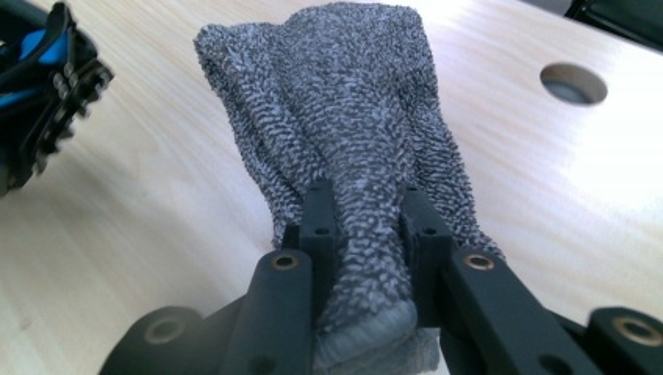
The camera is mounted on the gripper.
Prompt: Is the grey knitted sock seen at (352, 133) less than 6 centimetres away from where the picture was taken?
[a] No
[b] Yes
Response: [a] No

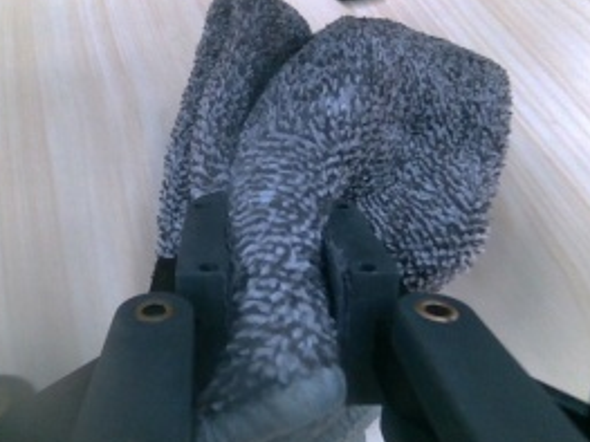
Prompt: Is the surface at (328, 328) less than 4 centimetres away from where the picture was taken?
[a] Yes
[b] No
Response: [b] No

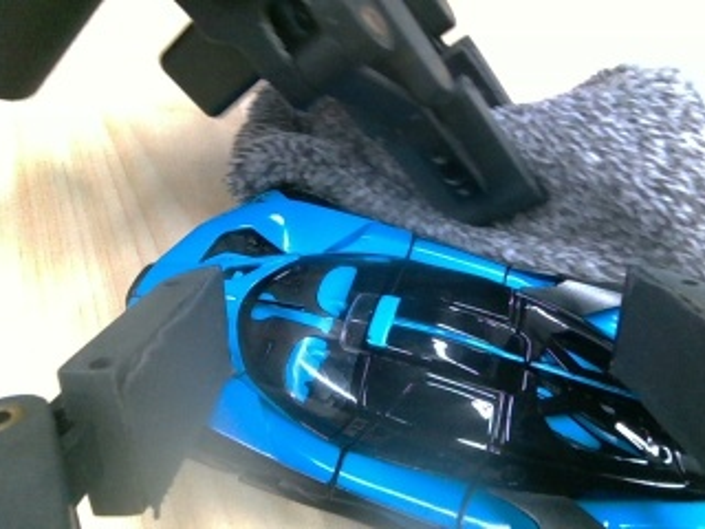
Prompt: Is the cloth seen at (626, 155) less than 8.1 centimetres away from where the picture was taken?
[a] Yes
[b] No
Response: [b] No

